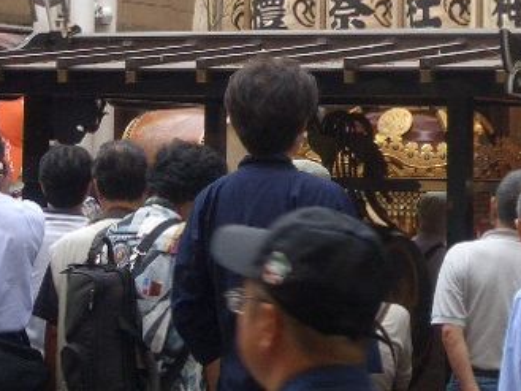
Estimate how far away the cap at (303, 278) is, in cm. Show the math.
Opposite edges: (213, 259), (385, 259)
Physical span ≈ 24.6 cm
Apparent span = 385 - 213 = 172 px
Focal length ≈ 2610 px
Distance = focal length * physical span / apparent span = 2610 * 24.6 / 172 = 373.3 cm
